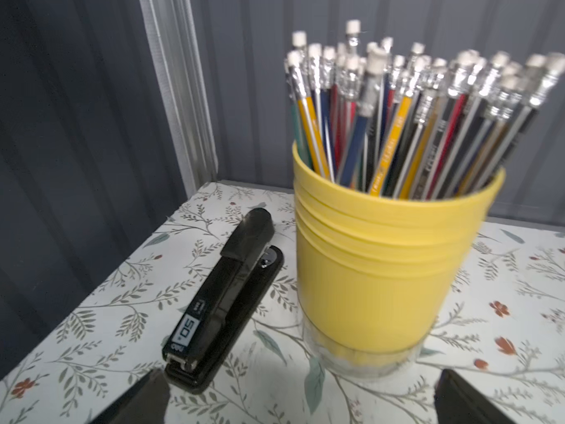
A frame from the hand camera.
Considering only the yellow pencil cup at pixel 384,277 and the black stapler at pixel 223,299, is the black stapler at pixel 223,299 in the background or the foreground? the background
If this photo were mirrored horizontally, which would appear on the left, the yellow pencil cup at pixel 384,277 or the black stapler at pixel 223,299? the yellow pencil cup
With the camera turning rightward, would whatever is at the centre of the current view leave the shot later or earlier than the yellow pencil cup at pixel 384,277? earlier
